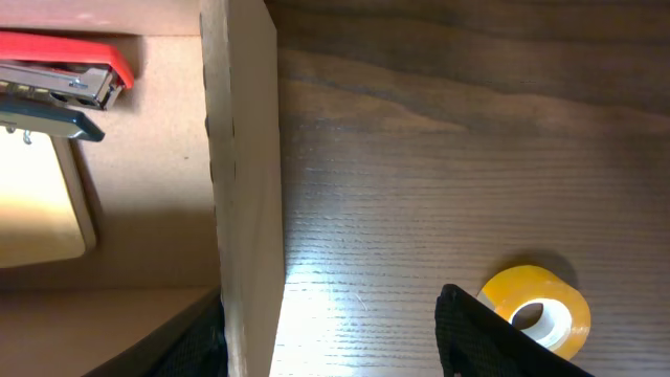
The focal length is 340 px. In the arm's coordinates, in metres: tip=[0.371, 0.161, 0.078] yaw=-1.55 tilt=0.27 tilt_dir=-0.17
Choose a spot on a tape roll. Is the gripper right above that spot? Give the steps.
Tape roll: at (525, 286)
Where the gripper would land: (324, 226)
Error right in the picture ~ 0.105 m
Error up in the picture ~ -0.030 m
Picture right, in the arm's axes = (cos(yaw), sin(yaw)) = (cos(-1.55), sin(-1.55)) = (0.021, -1.000)
Picture up, in the arm's axes = (-sin(yaw), cos(yaw)) = (1.000, 0.021)
Move = error right * picture right + error up * picture up = 0.105 * (0.021, -1.000) + (-0.030) * (1.000, 0.021) = (-0.028, -0.106) m
New position = tip + move = (0.371, 0.161) + (-0.028, -0.106) = (0.343, 0.055) m
Length of the move = sqrt((-0.028)**2 + (-0.106)**2) = 0.110 m
Lined up (within 0.02 m)? 0.110 >= 0.02, so no
